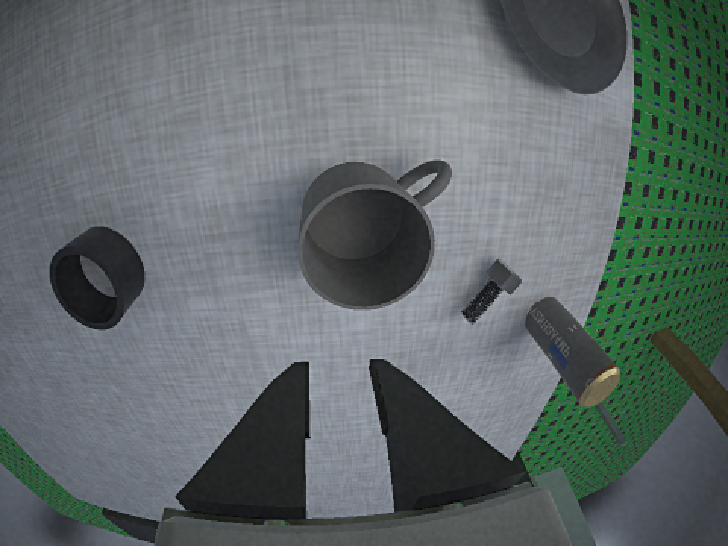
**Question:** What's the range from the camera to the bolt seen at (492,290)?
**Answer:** 0.315 meters

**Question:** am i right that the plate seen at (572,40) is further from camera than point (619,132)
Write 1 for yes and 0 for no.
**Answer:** 0

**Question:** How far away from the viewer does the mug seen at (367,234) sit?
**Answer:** 0.288 meters

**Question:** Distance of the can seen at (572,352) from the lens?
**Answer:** 0.284 meters

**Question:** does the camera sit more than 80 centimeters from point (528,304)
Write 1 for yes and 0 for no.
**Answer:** 0

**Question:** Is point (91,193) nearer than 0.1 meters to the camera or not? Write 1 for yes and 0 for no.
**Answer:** 0

